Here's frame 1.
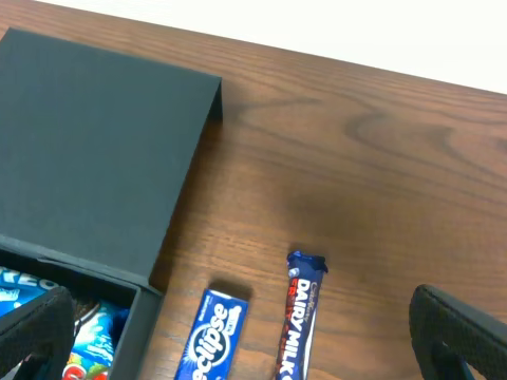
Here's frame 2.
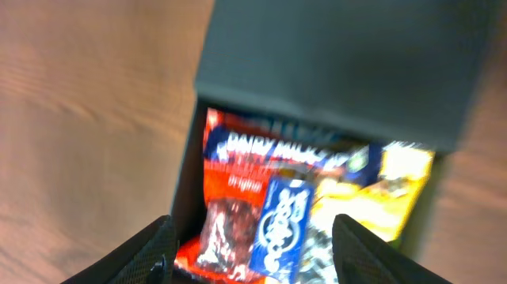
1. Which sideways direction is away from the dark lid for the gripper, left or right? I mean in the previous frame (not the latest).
right
